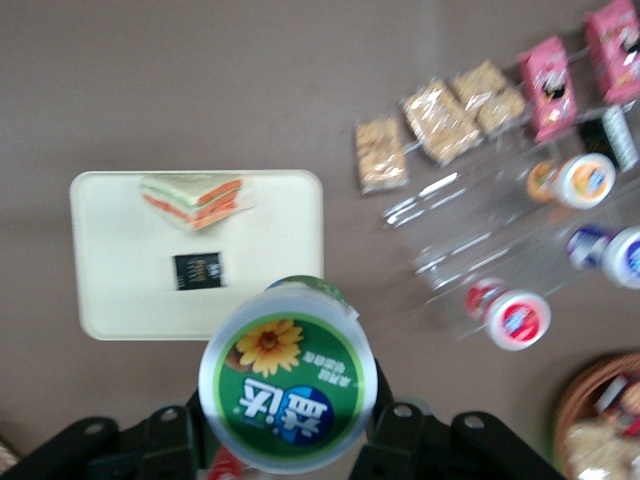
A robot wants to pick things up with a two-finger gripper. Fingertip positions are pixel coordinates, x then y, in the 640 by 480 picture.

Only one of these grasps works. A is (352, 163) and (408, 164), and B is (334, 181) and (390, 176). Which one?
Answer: A

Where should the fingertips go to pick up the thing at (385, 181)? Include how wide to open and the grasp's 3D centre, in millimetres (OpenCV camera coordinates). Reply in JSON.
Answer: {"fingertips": [[351, 157], [407, 151]], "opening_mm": 82, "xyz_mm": [80, -125, 563]}

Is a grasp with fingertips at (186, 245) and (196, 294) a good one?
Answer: Yes

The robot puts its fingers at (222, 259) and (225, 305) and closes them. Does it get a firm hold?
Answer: No

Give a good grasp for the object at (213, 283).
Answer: [[200, 245], [205, 291]]

